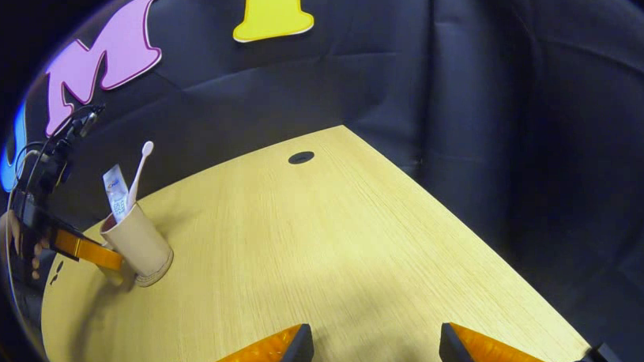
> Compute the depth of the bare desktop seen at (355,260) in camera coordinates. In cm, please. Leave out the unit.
25.6
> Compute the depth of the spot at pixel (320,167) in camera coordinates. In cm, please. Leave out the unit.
46.4
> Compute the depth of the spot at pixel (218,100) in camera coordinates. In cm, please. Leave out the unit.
50.2
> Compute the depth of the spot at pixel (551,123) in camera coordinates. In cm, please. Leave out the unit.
29.7
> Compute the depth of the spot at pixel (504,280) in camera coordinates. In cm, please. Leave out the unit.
17.8
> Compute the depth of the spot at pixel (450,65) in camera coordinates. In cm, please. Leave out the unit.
42.4
